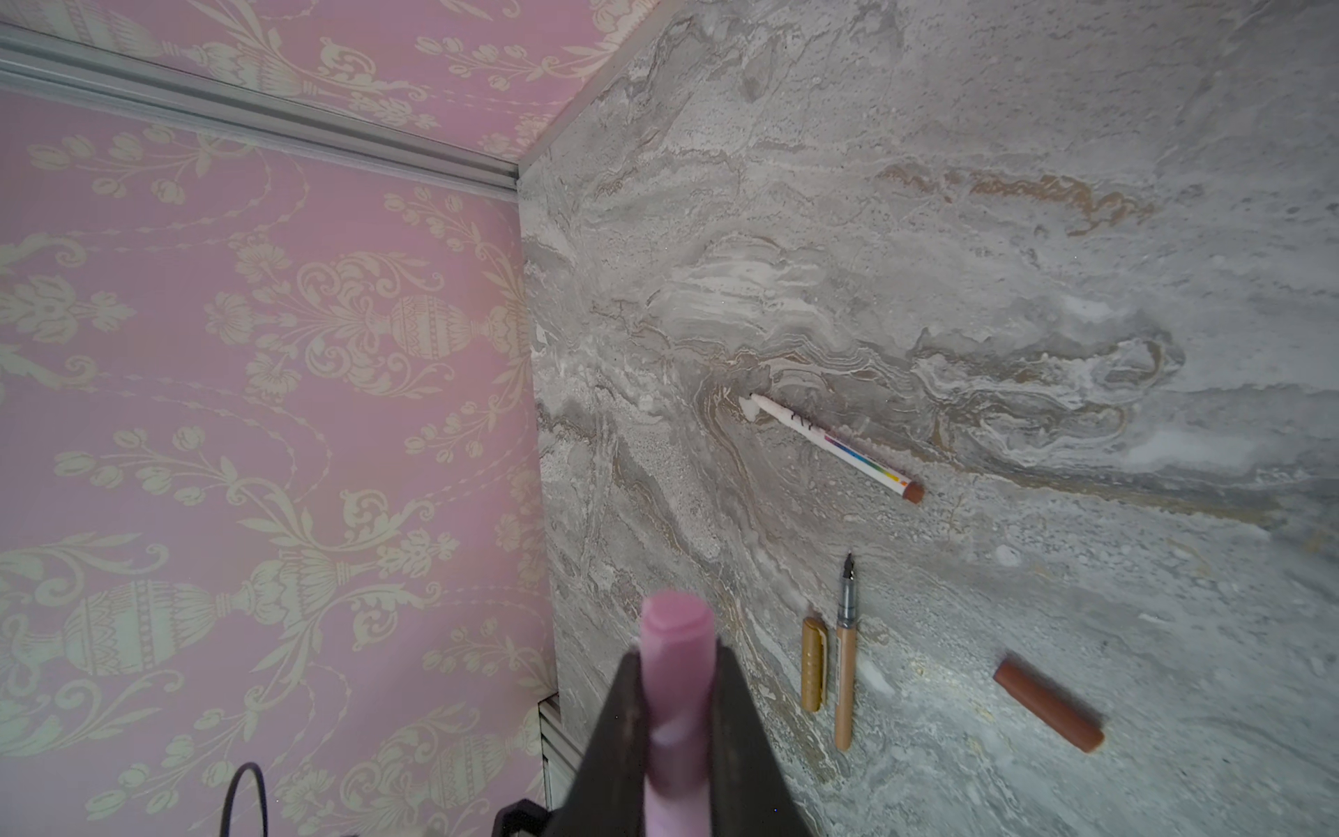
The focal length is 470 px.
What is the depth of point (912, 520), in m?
0.27
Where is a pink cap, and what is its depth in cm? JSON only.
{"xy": [676, 614], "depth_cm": 7.8}
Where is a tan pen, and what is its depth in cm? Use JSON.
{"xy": [848, 568], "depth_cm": 29.6}
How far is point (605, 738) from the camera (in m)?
0.07
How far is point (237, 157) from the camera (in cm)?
50.8
